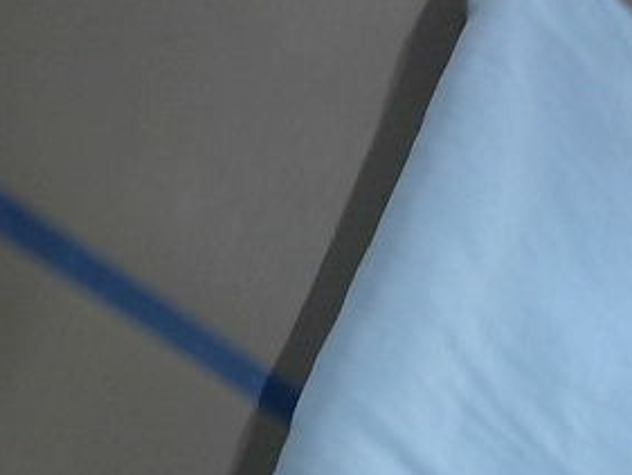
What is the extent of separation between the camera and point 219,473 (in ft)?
0.86

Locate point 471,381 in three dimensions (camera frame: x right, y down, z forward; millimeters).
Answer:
(46, 43, 311)

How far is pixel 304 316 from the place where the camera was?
0.928 feet

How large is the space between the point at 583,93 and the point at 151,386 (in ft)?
0.57

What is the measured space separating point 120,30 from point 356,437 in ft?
0.40

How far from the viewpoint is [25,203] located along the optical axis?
239 millimetres

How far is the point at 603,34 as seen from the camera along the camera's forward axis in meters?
0.34

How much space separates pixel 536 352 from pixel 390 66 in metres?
0.10

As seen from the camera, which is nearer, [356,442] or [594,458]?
[356,442]

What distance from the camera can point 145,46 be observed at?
26.4 centimetres

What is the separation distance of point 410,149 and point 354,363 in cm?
7.0

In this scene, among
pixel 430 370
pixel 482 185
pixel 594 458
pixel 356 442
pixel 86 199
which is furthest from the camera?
pixel 594 458

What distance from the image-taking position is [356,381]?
280 mm

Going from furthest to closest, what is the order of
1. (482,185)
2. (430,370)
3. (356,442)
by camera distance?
(482,185) → (430,370) → (356,442)

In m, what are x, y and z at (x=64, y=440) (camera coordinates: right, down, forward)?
(-0.059, 0.047, 0.238)

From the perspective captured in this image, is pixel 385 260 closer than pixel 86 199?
No

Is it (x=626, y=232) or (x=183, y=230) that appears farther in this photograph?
(x=626, y=232)

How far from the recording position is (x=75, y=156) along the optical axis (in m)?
0.25

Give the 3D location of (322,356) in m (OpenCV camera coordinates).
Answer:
(0.002, 0.032, 0.282)

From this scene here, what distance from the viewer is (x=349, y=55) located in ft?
1.00

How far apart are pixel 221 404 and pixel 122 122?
74mm

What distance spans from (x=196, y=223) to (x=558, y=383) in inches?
5.38

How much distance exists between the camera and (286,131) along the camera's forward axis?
287mm
